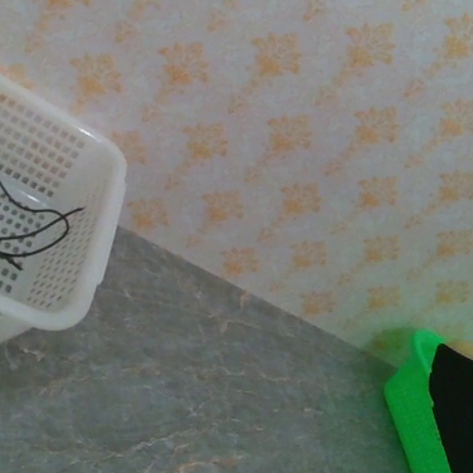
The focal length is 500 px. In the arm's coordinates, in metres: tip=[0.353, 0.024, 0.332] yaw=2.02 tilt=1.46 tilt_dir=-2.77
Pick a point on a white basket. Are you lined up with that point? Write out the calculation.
White basket: at (82, 261)
Where the gripper would land, going straight down: below the image
Gap right in the image ≈ 0.042 m
Gap up in the image ≈ 0.251 m
Image right, in the arm's axes = (cos(yaw), sin(yaw)) = (cos(2.02), sin(2.02)) = (-0.434, 0.901)
Image up, in the arm's axes = (-sin(yaw), cos(yaw)) = (-0.901, -0.434)
Move = gap right × image right + gap up × image up = 0.042 × (-0.434, 0.901) + 0.251 × (-0.901, -0.434) = (-0.244, -0.071) m
New position = tip + move = (0.353, 0.024) + (-0.244, -0.071) = (0.109, -0.047) m
Length of the move = √((-0.244)² + (-0.071)²) = 0.254 m
Lined up (within 0.02 m)? 0.254 ≥ 0.02, so no
